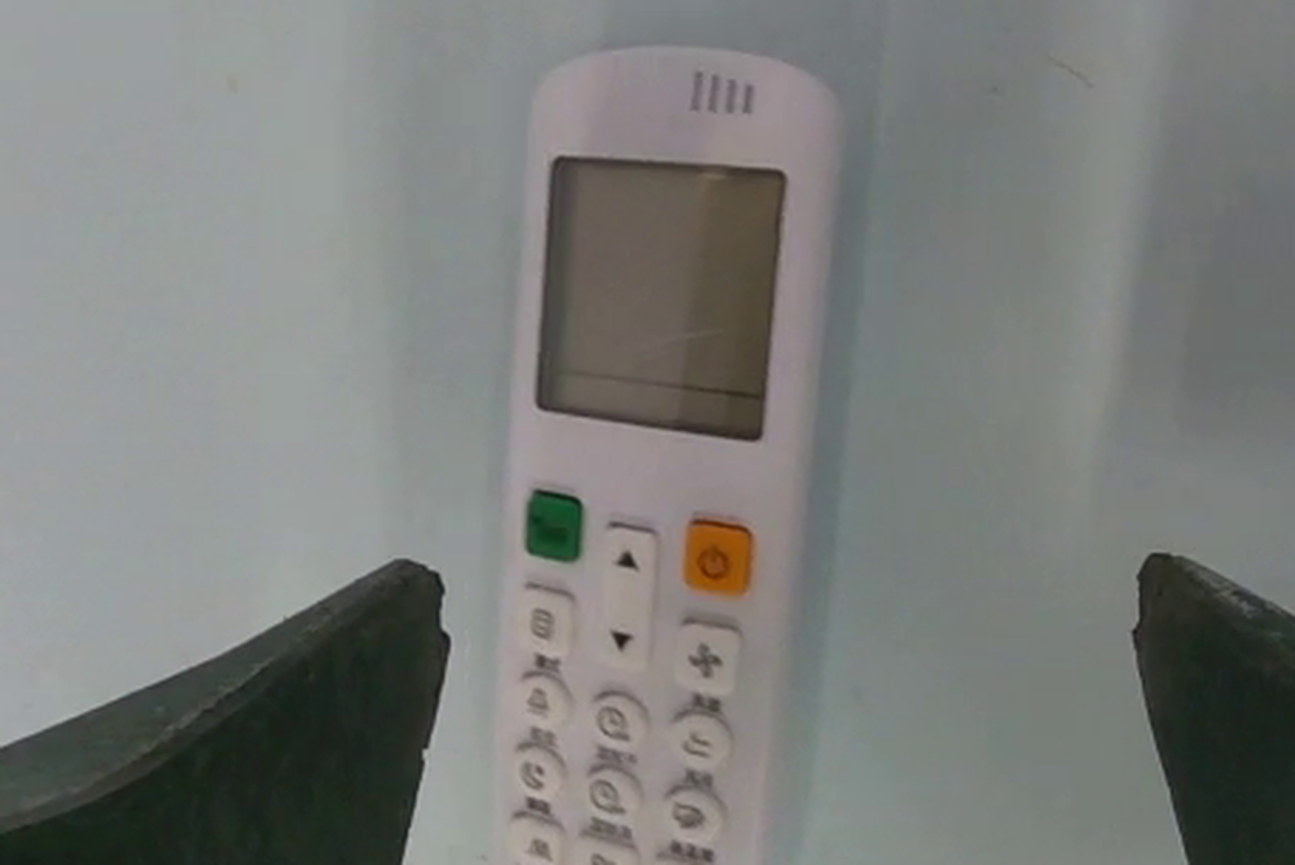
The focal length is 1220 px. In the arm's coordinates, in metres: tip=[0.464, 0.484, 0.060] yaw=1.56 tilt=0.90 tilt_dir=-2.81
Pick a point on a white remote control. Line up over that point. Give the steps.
White remote control: pixel (687, 137)
Spot straight below the gripper: (881, 550)
Error right in the image ≈ -0.018 m
Error up in the image ≈ 0.058 m
Image right, in the arm's axes = (cos(yaw), sin(yaw)) = (cos(1.56), sin(1.56)) = (0.011, 1.000)
Image up, in the arm's axes = (-sin(yaw), cos(yaw)) = (-1.000, 0.011)
Move = error right × image right + error up × image up = -0.018 × (0.011, 1.000) + 0.058 × (-1.000, 0.011) = (-0.058, -0.017) m
Target = tip + move = (0.464, 0.484) + (-0.058, -0.017) = (0.406, 0.467) m
Distance to move = √((-0.058)² + (-0.017)²) = 0.060 m
Already lined up (within 0.02 m)? 0.060 ≥ 0.02, so no
